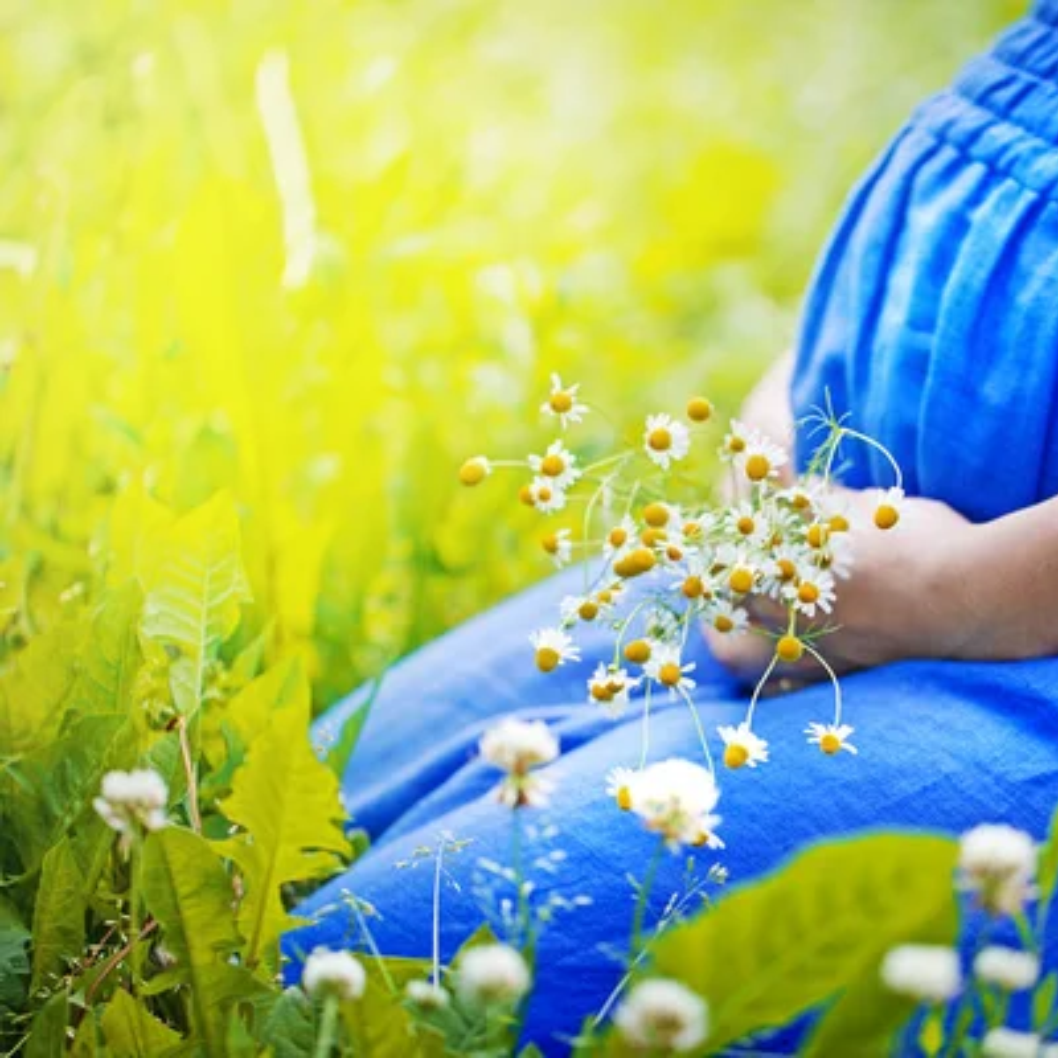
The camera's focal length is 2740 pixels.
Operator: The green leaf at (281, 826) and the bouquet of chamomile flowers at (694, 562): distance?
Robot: approximately 19.0 centimetres
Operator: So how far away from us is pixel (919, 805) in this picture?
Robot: approximately 112.0 centimetres
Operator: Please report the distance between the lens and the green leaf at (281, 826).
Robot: approximately 104.8 centimetres
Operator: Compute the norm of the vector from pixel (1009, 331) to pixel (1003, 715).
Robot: approximately 17.4 centimetres
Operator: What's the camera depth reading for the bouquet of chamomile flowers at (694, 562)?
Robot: approximately 109.0 centimetres
